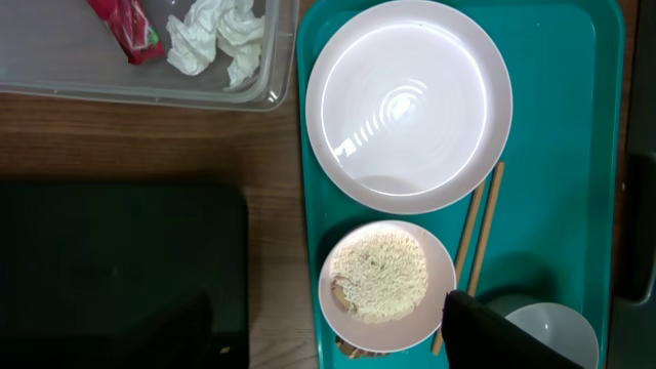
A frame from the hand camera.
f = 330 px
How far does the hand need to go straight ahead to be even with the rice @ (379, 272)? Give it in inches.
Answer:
The approach-axis offset between the TCP and the rice @ (379, 272) is 6.8 inches.
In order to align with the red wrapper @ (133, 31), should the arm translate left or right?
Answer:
To line up with the red wrapper @ (133, 31), the gripper must shift left.
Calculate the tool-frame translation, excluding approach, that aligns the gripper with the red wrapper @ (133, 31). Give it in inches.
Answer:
To center the red wrapper @ (133, 31) on the tool axis, the gripper moves 6.0 inches to the left and 2.6 inches up.
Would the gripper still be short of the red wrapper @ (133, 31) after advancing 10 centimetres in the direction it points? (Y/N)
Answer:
Y
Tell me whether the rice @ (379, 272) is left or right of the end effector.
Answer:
The side of the gripper that the rice @ (379, 272) is on is the right.
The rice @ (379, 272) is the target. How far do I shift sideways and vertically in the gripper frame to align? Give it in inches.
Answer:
Aligning the claw with the rice @ (379, 272) in the end effector's frame takes 1.9 inches to the right and 5.4 inches down.
